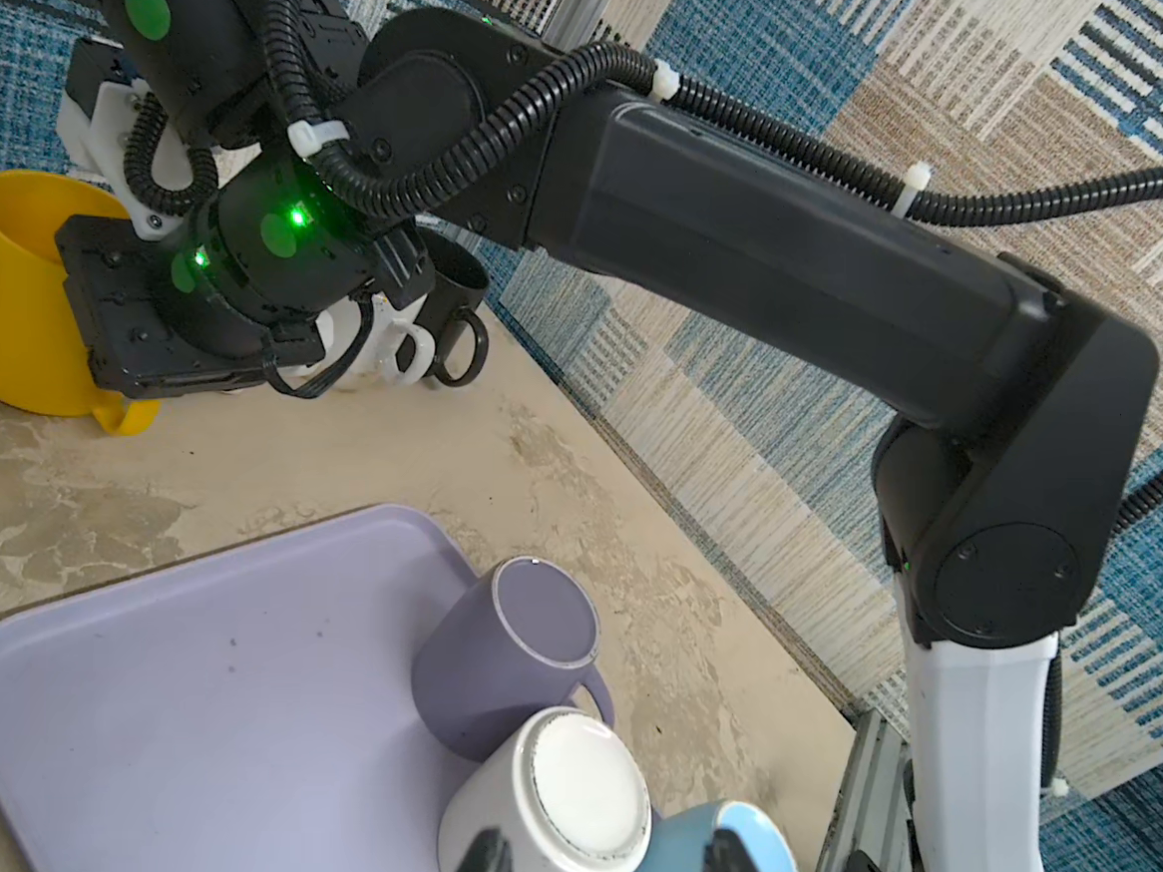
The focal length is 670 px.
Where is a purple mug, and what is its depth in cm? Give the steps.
Position in the image: (503, 663)
Endpoints: (411, 682), (598, 632)
Size in the image = √((598 − 411)² + (682 − 632)²) = 194 px
Real size ≈ 11.2 cm
Depth = focal length × real size ÷ size in the image = 670 × 11.2 ÷ 194 = 38.7 cm
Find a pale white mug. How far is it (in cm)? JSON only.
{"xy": [556, 788], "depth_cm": 31.4}
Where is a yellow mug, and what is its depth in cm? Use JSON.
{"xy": [17, 335], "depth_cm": 33.5}
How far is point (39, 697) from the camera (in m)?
0.287
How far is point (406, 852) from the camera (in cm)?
33.8
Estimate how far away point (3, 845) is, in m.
0.253
